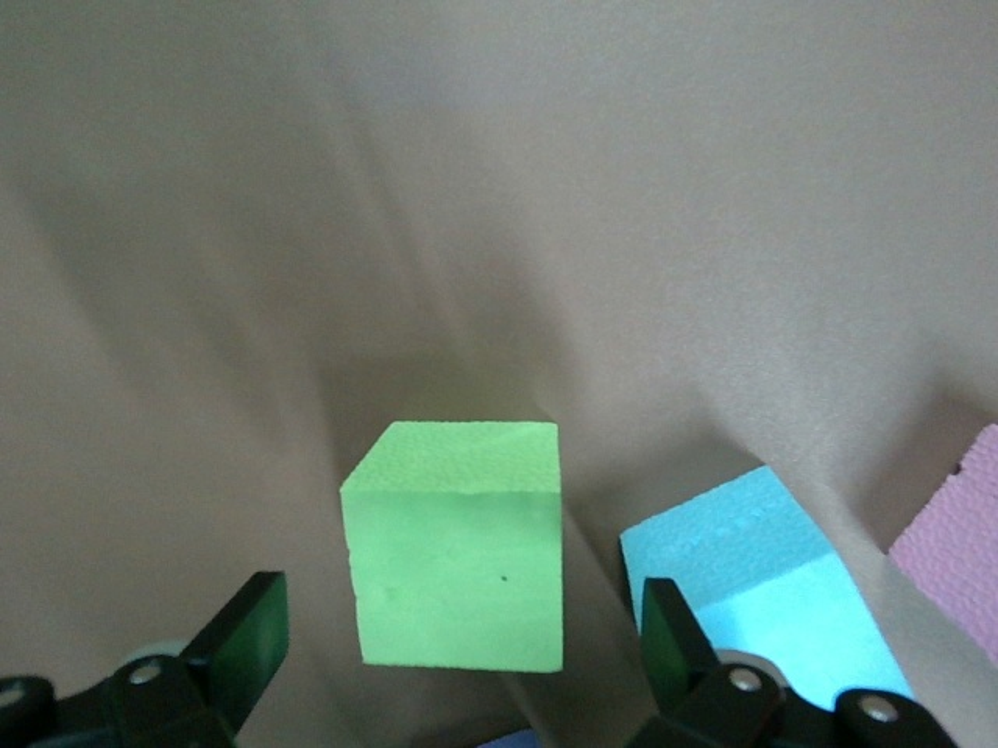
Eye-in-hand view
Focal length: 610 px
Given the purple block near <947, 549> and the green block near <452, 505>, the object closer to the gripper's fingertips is the green block.
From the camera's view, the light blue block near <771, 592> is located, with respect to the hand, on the right.
